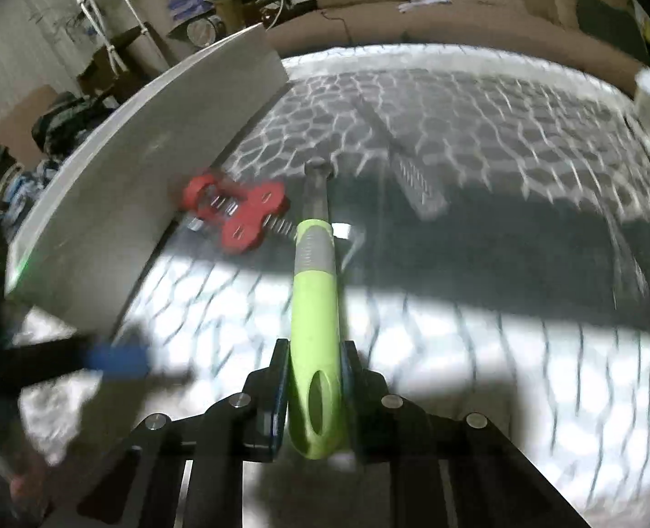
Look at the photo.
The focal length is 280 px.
distance camera the white container located at (x=138, y=188)
The estimated depth of the white container located at (x=138, y=188) from the camera is 189 mm.
The green-handled utensil located at (x=314, y=316) and the red corkscrew located at (x=238, y=216): which one is nearer to the camera?
Between the green-handled utensil located at (x=314, y=316) and the red corkscrew located at (x=238, y=216), the lens is nearest to the green-handled utensil.
Figure out whether pixel (x=94, y=370) or pixel (x=304, y=93) is nearer the camera.
In the comparison between pixel (x=304, y=93) and pixel (x=94, y=370), the closer to the camera is pixel (x=94, y=370).
Is pixel (x=389, y=239) nearer the camera than pixel (x=135, y=283) is? Answer yes or no.
yes
Next: pixel (x=217, y=250) or pixel (x=472, y=206), which is closer to the camera?
Of pixel (x=217, y=250) and pixel (x=472, y=206), the camera is closer to pixel (x=472, y=206).
What's the range from the camera to pixel (x=384, y=119)?
Pixel (x=384, y=119) lies at roughly 242 mm from the camera.
